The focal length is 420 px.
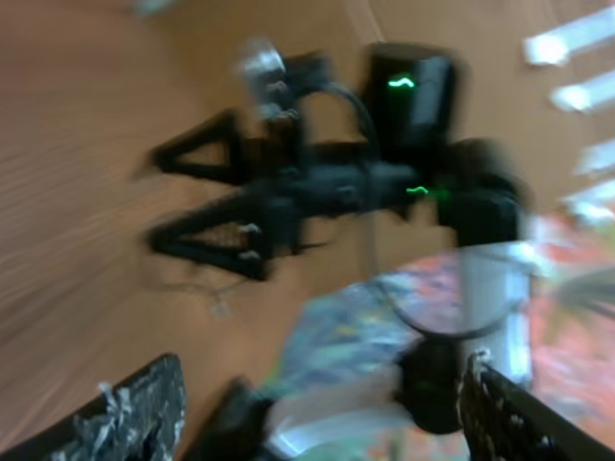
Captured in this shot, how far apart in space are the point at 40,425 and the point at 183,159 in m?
0.377

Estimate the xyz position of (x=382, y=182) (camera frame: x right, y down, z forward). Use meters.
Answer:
(0.056, -0.036, 0.310)

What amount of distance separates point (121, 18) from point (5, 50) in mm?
328

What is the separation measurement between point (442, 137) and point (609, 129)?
2.440ft

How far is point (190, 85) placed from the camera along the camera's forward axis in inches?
40.58

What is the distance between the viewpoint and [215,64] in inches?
39.20

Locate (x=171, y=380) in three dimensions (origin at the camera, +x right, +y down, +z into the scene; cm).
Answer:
(-2.9, 3.2, 9.0)

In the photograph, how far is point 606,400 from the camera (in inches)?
40.46

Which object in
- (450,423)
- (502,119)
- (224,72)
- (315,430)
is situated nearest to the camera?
(450,423)

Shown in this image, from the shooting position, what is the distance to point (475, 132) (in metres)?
0.890

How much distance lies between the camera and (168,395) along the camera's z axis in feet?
0.292

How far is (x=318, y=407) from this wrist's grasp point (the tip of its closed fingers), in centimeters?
45.7

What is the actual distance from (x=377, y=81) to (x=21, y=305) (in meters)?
0.498

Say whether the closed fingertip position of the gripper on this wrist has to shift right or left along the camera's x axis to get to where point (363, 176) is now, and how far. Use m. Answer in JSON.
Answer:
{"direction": "right", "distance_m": 0.037}

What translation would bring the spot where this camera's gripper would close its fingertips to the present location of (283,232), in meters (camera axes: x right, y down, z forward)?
(-0.018, -0.033, 0.166)

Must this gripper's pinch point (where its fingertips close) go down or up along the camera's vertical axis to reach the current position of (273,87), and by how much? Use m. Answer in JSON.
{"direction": "up", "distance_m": 0.120}

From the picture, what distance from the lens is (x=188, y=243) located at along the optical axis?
0.847ft

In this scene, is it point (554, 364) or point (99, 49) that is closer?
point (99, 49)

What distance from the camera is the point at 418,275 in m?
1.071

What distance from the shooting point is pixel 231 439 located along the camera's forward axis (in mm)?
567

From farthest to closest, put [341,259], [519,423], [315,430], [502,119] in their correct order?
[341,259]
[502,119]
[315,430]
[519,423]

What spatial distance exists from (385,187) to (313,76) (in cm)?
10.0

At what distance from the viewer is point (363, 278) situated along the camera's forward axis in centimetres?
109.4

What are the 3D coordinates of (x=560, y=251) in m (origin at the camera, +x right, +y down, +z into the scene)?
(0.589, 0.049, 0.936)

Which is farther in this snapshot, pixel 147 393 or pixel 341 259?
pixel 341 259

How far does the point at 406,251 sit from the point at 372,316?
0.721ft

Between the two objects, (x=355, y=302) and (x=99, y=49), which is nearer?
(x=99, y=49)
